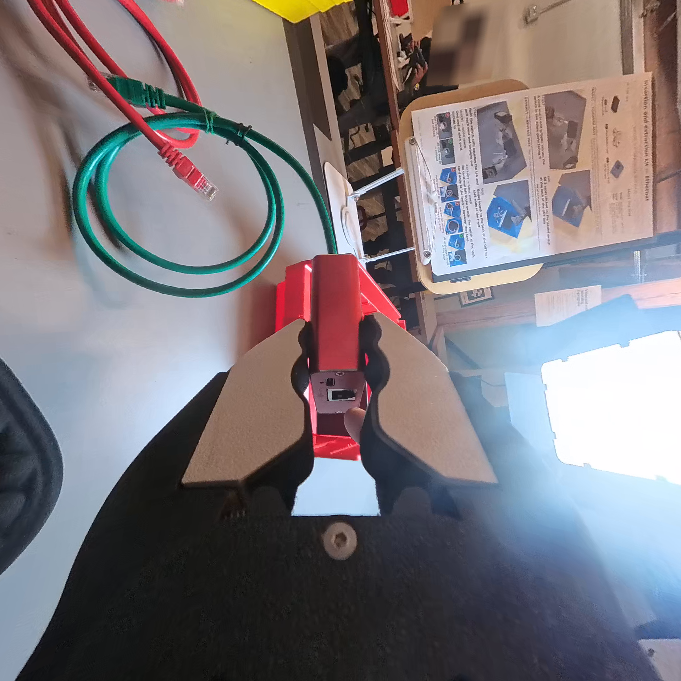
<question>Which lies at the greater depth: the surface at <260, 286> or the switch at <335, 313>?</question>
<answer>The surface at <260, 286>.</answer>
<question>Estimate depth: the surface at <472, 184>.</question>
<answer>50.9 cm.</answer>
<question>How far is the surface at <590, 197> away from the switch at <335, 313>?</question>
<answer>65.6 cm.</answer>
